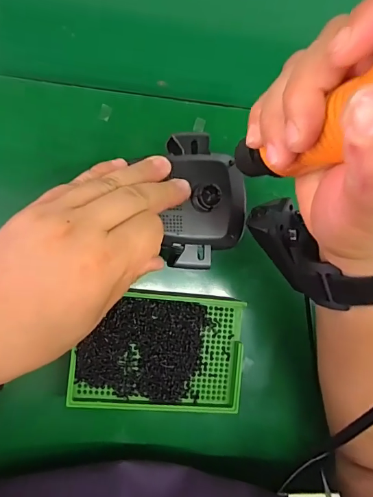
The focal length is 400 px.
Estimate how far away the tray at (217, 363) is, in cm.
31.8
